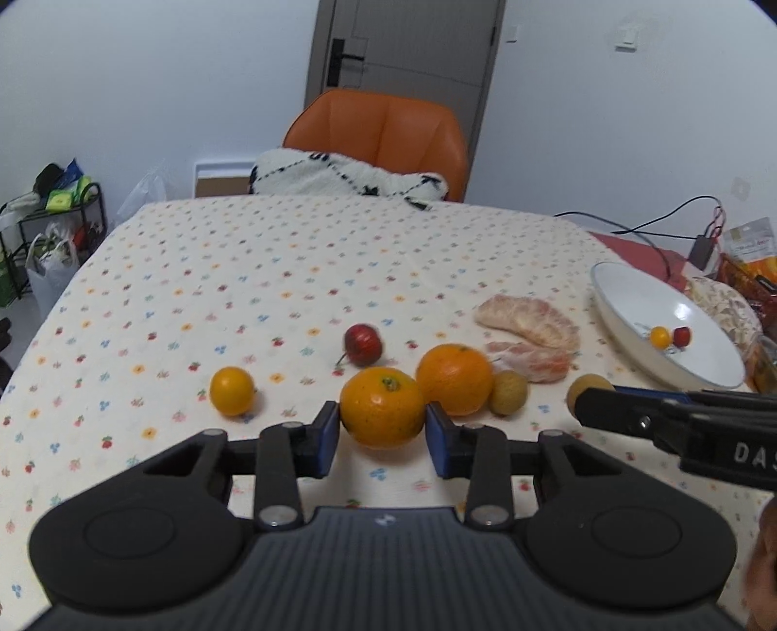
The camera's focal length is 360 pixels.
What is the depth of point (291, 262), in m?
0.32
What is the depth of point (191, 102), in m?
1.21
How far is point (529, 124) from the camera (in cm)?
129.5
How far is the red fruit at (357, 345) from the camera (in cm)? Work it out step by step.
True size ≈ 2.3 cm
Opposite edges: (344, 345), (382, 345)
Apparent size = 382 − 344 = 38 px
Depth = focal length × true size / apparent size = 360 × 2.3 / 38 = 21.8 cm
